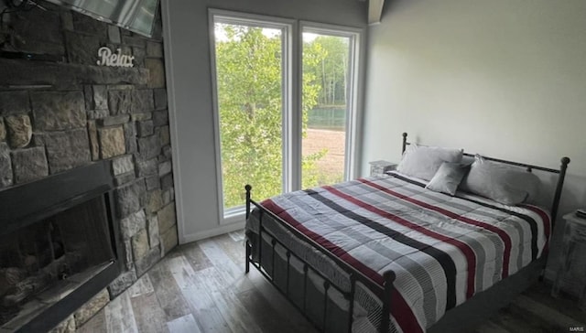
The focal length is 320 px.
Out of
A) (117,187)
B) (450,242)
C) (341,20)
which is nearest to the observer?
(450,242)

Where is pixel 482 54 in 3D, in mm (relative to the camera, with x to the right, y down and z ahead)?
(1804, -1065, 3008)

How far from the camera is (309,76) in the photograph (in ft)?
12.8

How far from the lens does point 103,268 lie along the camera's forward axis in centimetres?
236

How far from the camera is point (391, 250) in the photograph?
183 centimetres

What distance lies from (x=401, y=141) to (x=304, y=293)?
2.53 meters

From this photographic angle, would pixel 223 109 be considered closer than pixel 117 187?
No

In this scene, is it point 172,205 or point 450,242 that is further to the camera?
point 172,205

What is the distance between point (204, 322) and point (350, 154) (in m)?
2.96

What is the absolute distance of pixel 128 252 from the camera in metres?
2.58

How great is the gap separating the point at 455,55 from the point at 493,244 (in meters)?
2.06

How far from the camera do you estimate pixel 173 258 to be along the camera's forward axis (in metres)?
3.02

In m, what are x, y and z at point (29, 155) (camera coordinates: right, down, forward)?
(-1.50, -0.06, 1.80)

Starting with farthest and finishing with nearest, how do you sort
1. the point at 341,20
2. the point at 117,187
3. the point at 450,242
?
the point at 341,20 > the point at 117,187 > the point at 450,242

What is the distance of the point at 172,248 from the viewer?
125 inches

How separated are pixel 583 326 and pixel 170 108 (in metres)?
3.64

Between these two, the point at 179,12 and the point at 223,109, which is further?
the point at 223,109

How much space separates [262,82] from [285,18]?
28.6 inches

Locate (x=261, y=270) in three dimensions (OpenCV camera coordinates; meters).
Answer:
(-0.26, 0.84, 2.56)

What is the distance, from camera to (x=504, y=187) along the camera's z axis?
8.61ft

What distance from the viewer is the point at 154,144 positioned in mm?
2842

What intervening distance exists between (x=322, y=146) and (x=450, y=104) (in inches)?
63.4

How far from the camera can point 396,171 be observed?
3531 millimetres
